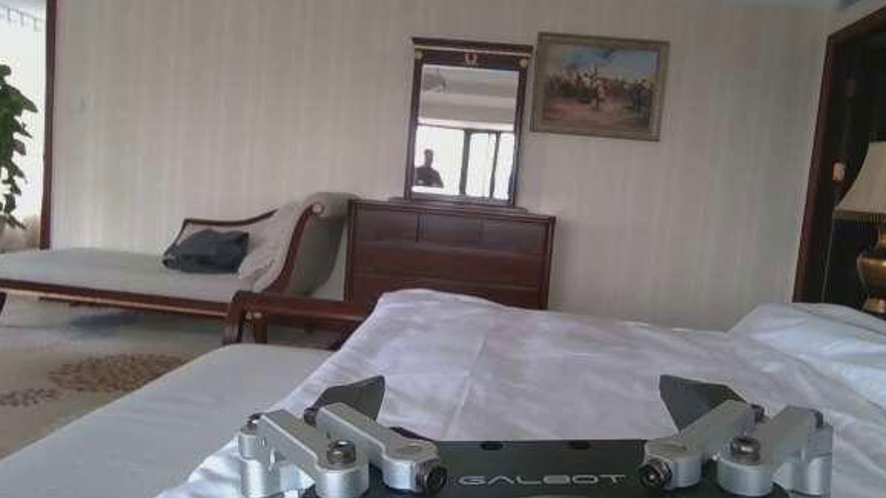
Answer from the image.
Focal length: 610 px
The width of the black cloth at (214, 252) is 0.8 feet.
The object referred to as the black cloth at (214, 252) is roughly 1.4 feet long.
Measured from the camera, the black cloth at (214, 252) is 10.9 feet away.
